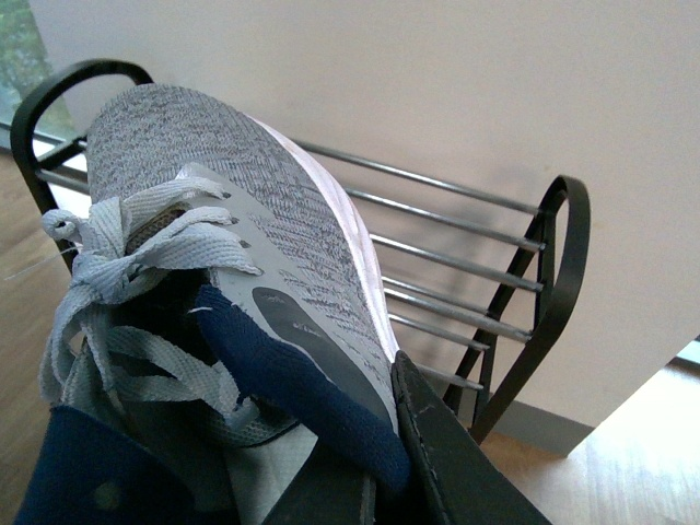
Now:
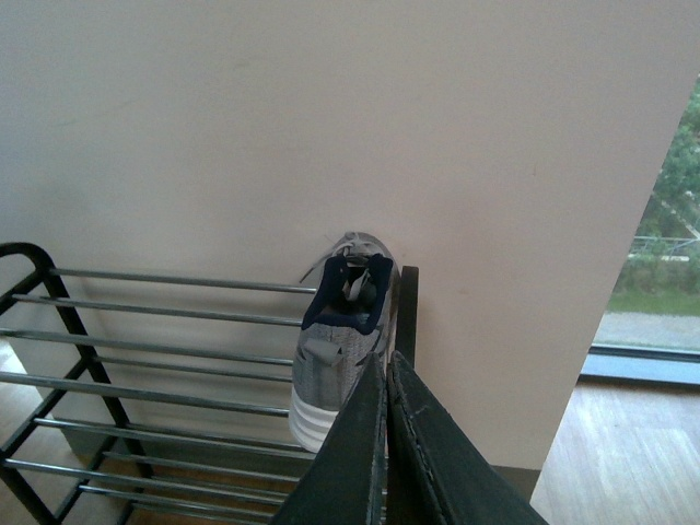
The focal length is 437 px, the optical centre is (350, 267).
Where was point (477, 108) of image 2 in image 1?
[586, 104]
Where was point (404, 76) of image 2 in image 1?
[517, 51]
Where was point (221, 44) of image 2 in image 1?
out of view
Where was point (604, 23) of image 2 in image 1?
out of view
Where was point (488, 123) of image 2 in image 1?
[593, 122]
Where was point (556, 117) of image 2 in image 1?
[671, 132]
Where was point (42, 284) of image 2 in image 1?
hidden
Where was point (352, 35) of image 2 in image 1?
out of view
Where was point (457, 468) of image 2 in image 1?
on the gripper
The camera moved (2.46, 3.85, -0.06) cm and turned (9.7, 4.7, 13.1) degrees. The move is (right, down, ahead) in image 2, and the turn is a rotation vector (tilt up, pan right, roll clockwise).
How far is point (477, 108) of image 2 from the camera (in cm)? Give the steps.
Same point in image 1: (586, 104)
Lens distortion: small
Without the rotation = (586, 104) rotated by (-9.7, -4.7, -13.1) degrees = (500, 147)
Disparity in y = 147 - 108 = 39 px
Pixels from centre = 147 - 267 = -120 px
Depth = (focal length × move down - pixels from centre × move ahead) / disparity = (437 × 3.85 - (-120) × (-0.06)) / 39 = (1682.45 - 7.2) / 39 = 1675.25 / 39 = 43.0 cm
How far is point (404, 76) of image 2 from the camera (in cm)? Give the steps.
Same point in image 1: (517, 51)
Lens distortion: small
Without the rotation = (517, 51) rotated by (-9.7, -4.7, -13.1) degrees = (427, 115)
Disparity in y = 115 - 76 = 39 px
Pixels from centre = 115 - 267 = -152 px
Depth = (focal length × move down - pixels from centre × move ahead) / disparity = (437 × 3.85 - (-152) × (-0.06)) / 39 = (1682.45 - 9.12) / 39 = 1673.33 / 39 = 42.9 cm
